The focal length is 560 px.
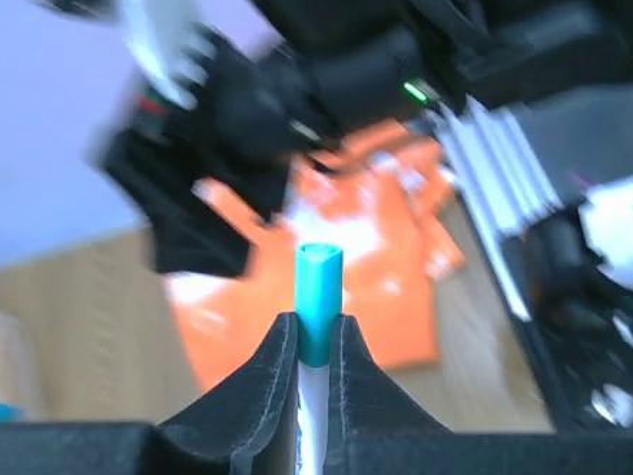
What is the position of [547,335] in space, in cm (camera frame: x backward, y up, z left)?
(-50.0, -9.0, -21.2)

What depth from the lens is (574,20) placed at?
188mm

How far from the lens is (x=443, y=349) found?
52.6cm

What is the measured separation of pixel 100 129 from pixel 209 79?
1.387ft

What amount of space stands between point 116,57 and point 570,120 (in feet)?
1.63

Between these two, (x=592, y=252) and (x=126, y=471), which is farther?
(x=592, y=252)

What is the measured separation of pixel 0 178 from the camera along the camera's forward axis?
2.171 ft

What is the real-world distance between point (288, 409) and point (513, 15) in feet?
0.54

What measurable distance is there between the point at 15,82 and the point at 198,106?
406 mm

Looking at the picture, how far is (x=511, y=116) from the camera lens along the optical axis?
64.5 centimetres

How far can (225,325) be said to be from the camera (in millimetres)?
547

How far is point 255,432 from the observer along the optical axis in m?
0.07

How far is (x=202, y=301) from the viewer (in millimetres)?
566

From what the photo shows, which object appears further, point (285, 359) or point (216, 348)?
point (216, 348)

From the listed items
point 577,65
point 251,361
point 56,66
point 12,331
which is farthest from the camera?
point 12,331

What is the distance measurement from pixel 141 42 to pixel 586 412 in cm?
44.4

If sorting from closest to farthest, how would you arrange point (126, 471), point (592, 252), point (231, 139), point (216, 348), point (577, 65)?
1. point (126, 471)
2. point (577, 65)
3. point (231, 139)
4. point (592, 252)
5. point (216, 348)

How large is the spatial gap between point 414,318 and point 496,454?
50.7 cm

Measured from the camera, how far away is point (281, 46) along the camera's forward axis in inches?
9.86

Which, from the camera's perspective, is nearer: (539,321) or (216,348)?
(539,321)

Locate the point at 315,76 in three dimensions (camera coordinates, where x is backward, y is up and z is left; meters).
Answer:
(-0.239, 0.068, 0.000)

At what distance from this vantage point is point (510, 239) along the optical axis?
0.56 meters

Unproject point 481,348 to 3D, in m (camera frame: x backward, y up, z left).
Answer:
(-0.519, -0.105, -0.156)
